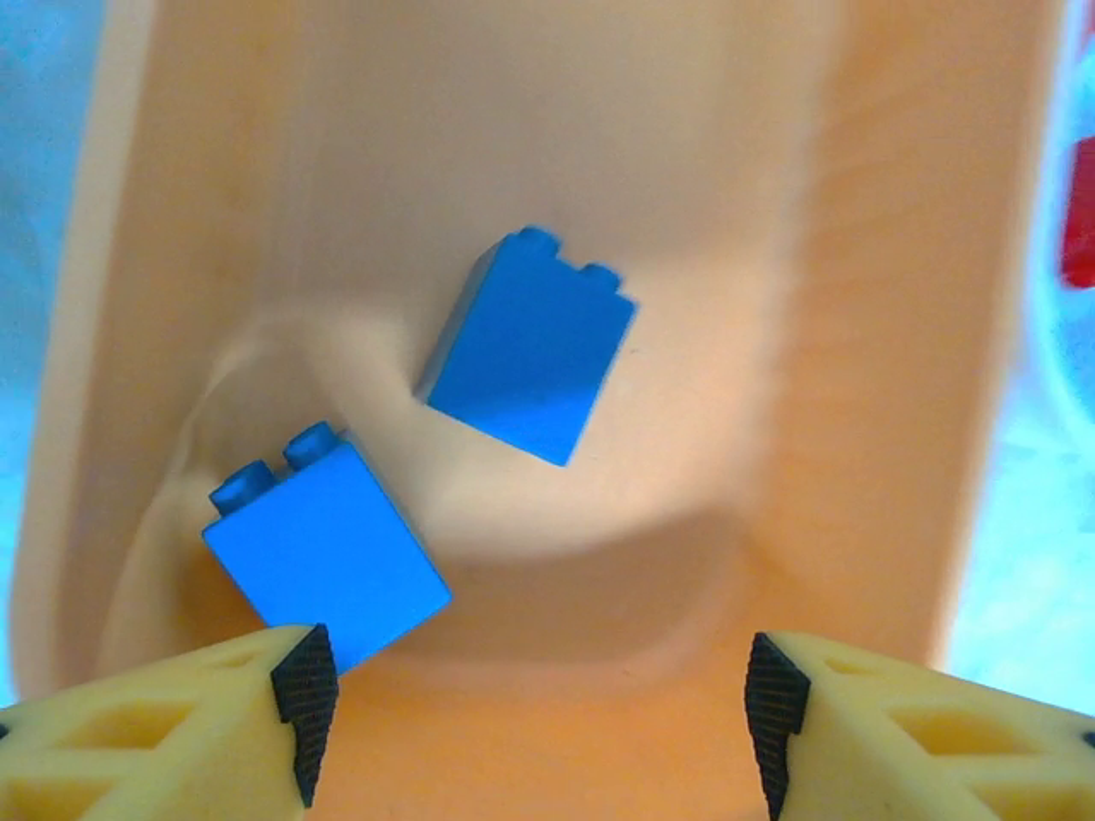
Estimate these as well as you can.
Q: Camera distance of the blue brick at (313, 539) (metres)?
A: approx. 0.127 metres
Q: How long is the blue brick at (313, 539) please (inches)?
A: approx. 1.8 inches
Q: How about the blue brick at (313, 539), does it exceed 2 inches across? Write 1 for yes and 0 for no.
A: 0
